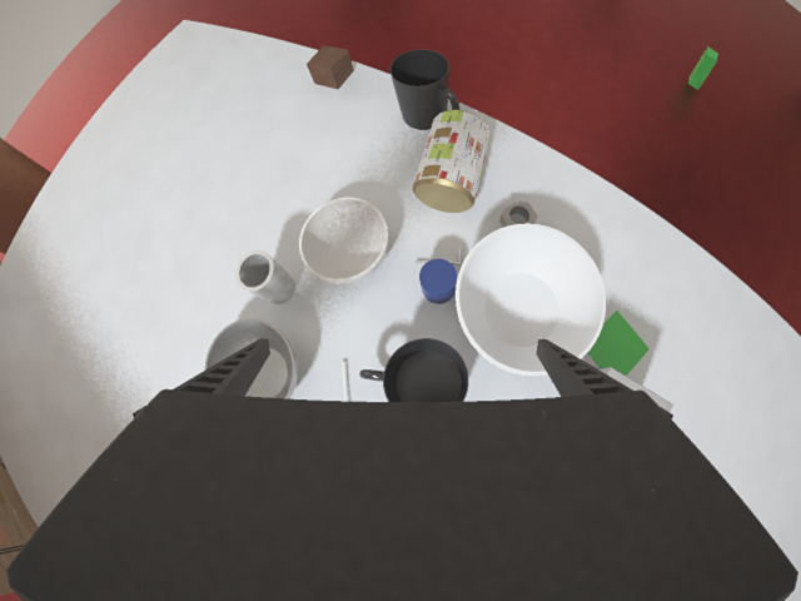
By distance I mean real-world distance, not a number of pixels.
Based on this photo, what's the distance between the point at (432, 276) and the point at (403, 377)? ~11.5 centimeters
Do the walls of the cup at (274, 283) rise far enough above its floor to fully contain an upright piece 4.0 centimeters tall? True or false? true
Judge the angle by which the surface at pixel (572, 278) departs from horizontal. ~57°
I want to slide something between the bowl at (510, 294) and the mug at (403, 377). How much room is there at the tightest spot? ~1.5 centimeters
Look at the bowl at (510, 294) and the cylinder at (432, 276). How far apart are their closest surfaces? ~0.7 centimeters
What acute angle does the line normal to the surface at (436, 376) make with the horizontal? ~90°
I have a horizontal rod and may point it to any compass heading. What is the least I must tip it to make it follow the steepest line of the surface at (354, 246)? ~0°
